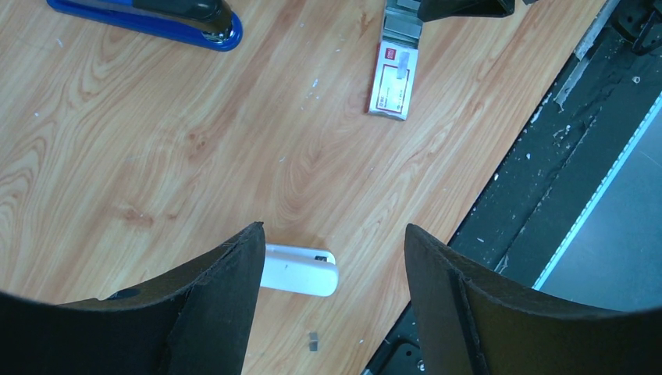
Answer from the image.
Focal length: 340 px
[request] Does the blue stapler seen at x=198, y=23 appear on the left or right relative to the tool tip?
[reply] Left.
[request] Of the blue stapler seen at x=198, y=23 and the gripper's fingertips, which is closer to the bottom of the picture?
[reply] The gripper's fingertips.
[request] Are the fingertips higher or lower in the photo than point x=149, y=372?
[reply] Higher.
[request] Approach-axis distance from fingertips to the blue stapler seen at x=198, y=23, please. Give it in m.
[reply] ~0.176 m.
